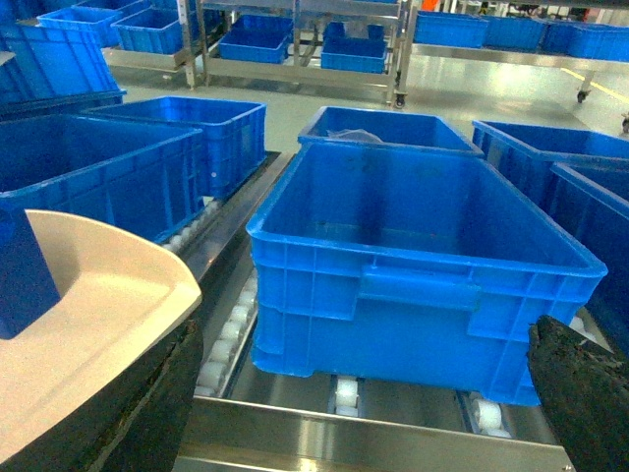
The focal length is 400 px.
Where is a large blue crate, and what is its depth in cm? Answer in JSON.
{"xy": [412, 265], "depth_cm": 34.1}
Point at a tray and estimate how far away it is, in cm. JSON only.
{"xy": [88, 314], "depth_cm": 28.3}
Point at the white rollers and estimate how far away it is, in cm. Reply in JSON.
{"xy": [345, 393], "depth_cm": 41.3}
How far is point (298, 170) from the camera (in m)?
0.582
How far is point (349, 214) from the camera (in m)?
0.781
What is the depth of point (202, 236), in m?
0.715
